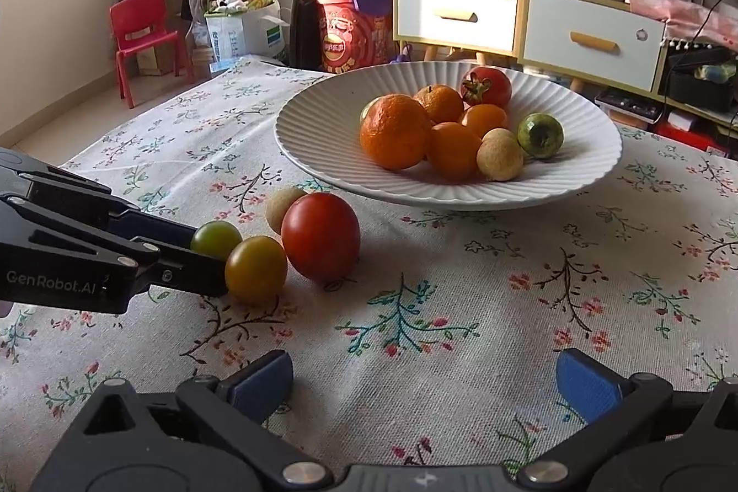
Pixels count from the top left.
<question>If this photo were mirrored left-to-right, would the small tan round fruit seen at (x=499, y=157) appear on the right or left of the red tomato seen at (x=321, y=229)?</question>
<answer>Left.</answer>
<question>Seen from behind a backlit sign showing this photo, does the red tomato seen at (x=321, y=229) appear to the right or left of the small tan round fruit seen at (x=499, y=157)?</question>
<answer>Right.</answer>
